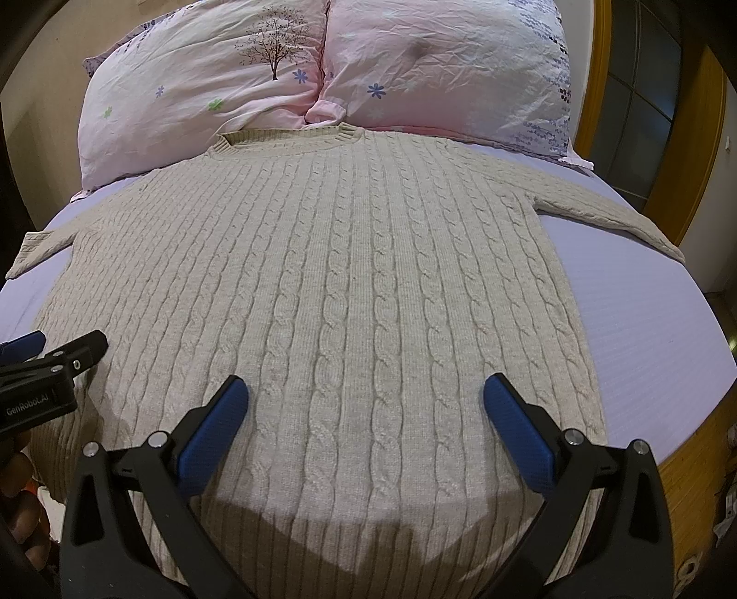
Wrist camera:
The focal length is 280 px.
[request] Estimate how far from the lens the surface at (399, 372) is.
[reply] About 0.119m
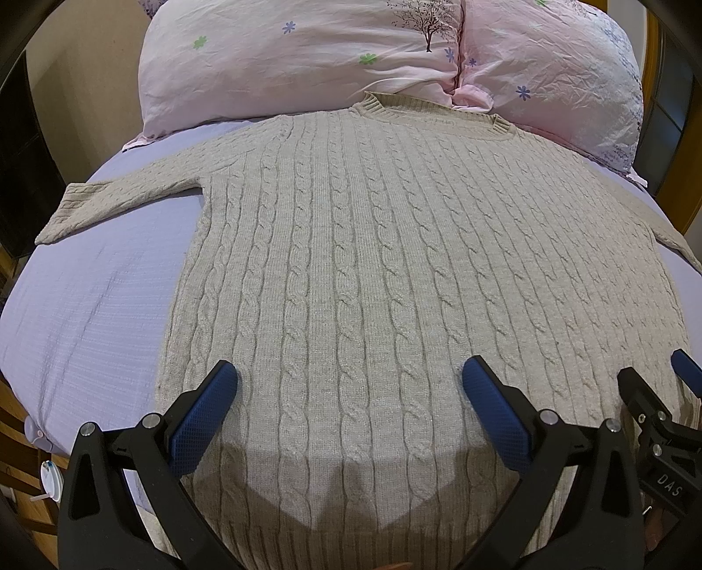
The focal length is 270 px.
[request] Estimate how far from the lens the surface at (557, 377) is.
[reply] About 0.100m
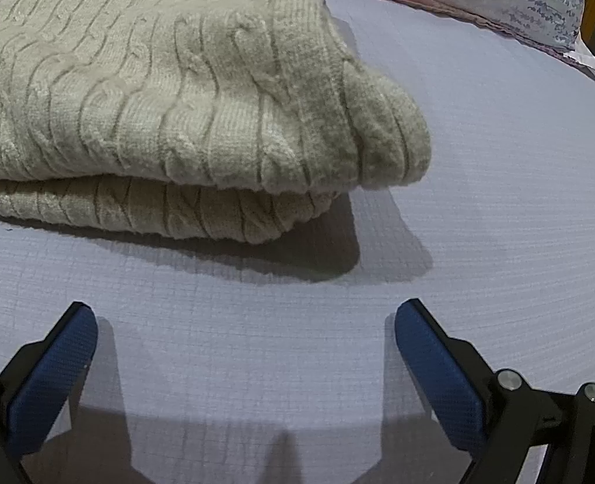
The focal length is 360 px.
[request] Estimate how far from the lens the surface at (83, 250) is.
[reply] About 0.119m
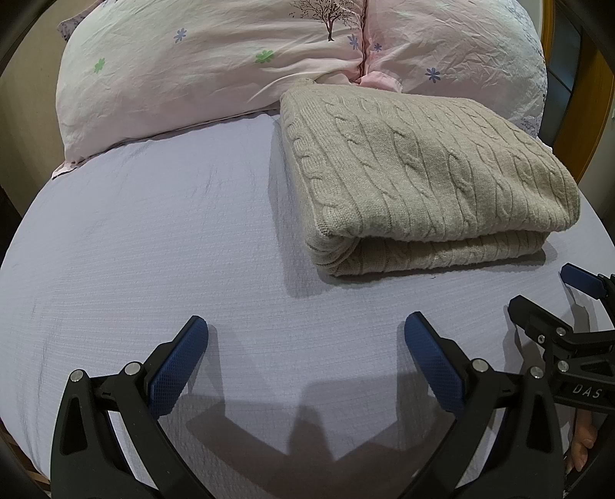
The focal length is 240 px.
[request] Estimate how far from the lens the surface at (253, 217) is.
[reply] About 0.162m
